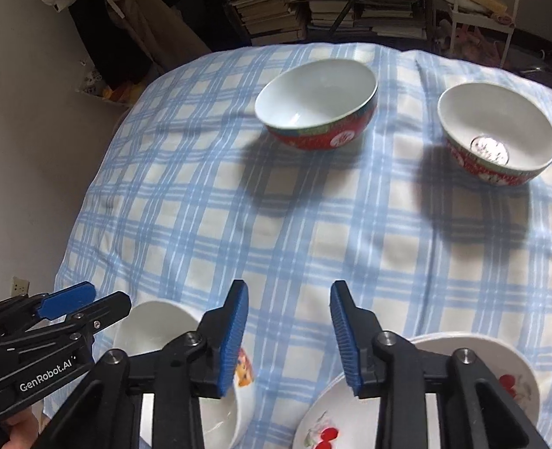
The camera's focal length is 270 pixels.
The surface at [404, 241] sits 193 millimeters from the camera.
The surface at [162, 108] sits 368 millimeters from the camera.
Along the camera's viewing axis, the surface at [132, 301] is 261 millimeters out.
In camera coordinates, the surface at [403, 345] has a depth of 70 millimeters.
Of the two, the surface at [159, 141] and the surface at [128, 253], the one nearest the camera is the surface at [128, 253].
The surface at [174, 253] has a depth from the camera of 256 millimeters.
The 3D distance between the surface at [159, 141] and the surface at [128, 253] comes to 160 millimeters.
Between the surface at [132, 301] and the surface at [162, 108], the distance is 287 millimeters.
